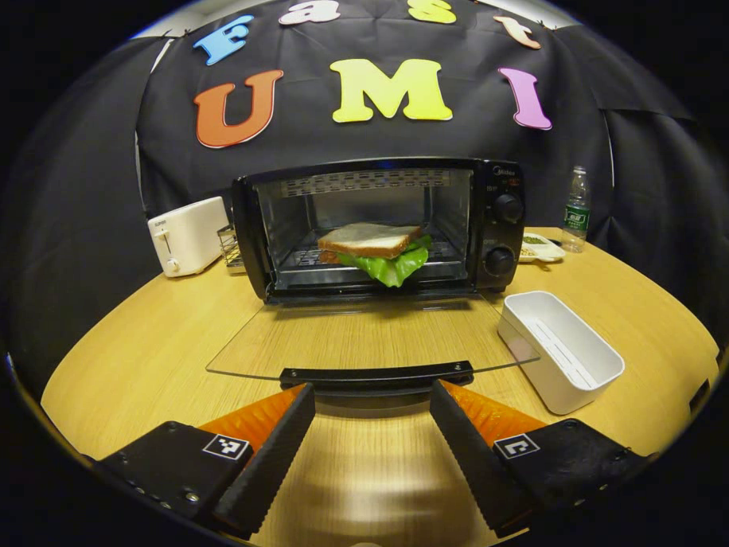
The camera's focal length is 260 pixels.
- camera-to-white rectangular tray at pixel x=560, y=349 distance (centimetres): 18
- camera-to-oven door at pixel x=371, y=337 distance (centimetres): 26
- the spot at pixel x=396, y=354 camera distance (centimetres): 23
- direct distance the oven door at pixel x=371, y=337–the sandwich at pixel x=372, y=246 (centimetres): 11
